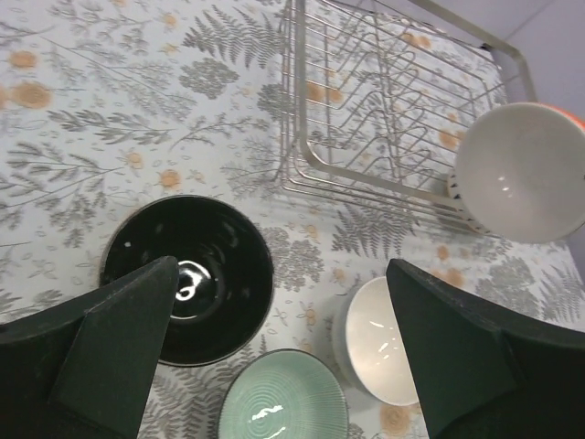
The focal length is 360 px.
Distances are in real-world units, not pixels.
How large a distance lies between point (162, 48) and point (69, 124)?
143 millimetres

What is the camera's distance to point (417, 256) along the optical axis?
0.477 meters

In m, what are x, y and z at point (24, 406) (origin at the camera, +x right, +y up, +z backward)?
(-0.048, -0.034, -0.065)

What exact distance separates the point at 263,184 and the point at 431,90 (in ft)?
1.314

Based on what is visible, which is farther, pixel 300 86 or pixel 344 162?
pixel 344 162

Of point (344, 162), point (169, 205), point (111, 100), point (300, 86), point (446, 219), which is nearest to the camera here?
point (169, 205)

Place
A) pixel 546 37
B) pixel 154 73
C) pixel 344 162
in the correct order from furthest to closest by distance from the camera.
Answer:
1. pixel 546 37
2. pixel 344 162
3. pixel 154 73

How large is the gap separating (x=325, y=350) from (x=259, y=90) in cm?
31.8

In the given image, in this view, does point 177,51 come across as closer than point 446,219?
Yes

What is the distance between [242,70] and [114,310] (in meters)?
0.412

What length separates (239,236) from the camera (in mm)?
267

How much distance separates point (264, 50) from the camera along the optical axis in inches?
18.72

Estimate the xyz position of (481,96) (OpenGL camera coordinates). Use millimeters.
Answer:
(377, 243, -682)

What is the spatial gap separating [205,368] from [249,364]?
60 millimetres

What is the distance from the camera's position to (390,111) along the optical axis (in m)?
0.551

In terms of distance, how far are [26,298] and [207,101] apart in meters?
0.263

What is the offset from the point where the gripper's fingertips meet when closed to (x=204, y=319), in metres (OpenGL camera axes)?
(-0.060, -0.055, -0.121)

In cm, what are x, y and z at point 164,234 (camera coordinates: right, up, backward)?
(-8.7, -0.8, -25.9)

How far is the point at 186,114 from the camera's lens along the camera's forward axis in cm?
39.3

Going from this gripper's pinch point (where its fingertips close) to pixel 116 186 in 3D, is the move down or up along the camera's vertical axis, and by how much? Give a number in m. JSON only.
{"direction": "up", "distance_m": 0.052}

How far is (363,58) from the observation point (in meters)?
0.559

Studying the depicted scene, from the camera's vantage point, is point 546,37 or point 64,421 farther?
point 546,37

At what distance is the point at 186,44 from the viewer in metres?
0.423

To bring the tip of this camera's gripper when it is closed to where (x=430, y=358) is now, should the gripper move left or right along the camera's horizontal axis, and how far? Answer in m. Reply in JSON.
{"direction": "right", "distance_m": 0.045}

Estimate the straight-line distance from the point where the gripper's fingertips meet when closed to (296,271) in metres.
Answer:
0.243

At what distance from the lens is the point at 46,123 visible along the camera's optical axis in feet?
1.067

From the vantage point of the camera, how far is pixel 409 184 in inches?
20.31
